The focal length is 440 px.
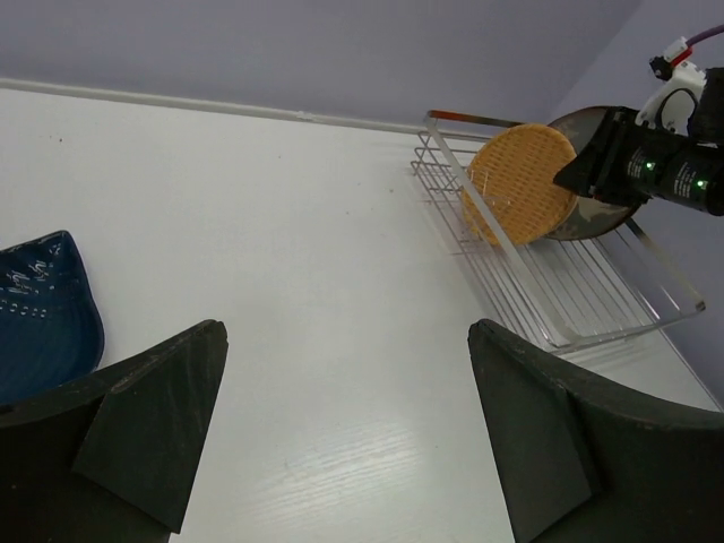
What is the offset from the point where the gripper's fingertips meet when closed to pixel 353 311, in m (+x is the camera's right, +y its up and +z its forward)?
(-0.008, -0.023, 0.371)

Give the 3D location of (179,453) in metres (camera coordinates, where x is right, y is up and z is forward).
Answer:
(-0.048, -0.045, 0.112)

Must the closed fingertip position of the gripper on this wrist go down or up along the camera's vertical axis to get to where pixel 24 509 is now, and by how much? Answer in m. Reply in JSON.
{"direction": "down", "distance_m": 0.018}

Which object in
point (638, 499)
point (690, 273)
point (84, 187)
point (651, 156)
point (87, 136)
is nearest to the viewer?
point (638, 499)

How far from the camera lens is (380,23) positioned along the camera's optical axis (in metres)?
0.66

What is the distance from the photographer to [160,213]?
1.639ft

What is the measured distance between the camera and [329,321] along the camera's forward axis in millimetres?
499

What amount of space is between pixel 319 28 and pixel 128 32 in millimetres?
252

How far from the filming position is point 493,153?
2.140 feet

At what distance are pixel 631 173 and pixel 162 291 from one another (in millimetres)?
507

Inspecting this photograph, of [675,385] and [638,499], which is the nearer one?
[638,499]

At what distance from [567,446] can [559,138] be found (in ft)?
1.98

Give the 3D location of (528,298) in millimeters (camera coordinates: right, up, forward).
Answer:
(243, -30, 656)

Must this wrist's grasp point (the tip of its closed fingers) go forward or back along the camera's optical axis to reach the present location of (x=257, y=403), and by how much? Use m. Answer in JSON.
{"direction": "forward", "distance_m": 0.264}

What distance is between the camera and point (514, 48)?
0.78m

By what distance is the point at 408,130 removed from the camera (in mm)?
815

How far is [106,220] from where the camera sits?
1.538ft

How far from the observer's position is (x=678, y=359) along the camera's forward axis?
0.71 m

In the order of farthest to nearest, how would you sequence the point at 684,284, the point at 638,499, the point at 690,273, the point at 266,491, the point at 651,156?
the point at 690,273 → the point at 684,284 → the point at 651,156 → the point at 266,491 → the point at 638,499

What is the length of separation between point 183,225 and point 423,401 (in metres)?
0.33

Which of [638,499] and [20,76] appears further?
[20,76]

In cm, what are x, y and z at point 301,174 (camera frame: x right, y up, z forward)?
(-9.1, 14.7, 63.0)

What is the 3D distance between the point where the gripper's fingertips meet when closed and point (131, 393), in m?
0.07

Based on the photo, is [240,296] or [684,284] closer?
[240,296]

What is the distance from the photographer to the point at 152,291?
44.0 centimetres

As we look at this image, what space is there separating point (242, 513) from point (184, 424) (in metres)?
0.29

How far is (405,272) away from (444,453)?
0.23m
